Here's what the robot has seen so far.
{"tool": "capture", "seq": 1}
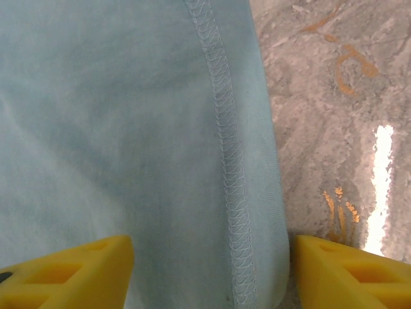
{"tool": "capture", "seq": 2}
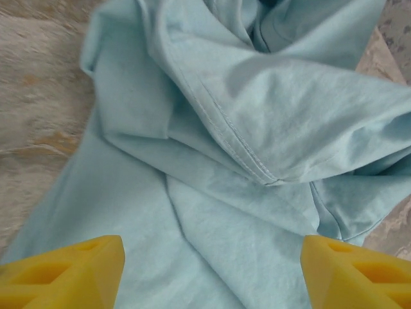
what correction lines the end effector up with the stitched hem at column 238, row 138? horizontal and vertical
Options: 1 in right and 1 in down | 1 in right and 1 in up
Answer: 1 in right and 1 in up
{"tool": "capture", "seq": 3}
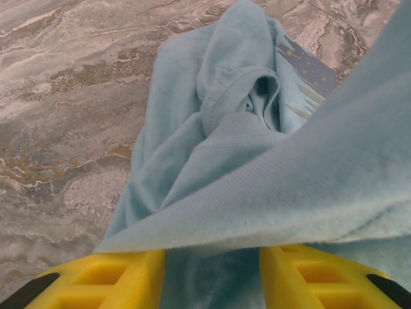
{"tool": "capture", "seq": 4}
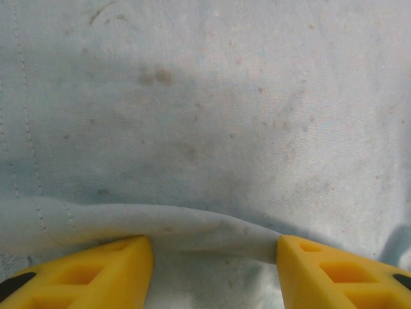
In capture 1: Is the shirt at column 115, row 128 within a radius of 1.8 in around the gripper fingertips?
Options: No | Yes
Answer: No
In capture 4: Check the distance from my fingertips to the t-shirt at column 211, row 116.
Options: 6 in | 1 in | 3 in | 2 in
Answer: 2 in
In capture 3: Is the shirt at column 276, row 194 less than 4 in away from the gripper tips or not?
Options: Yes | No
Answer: Yes
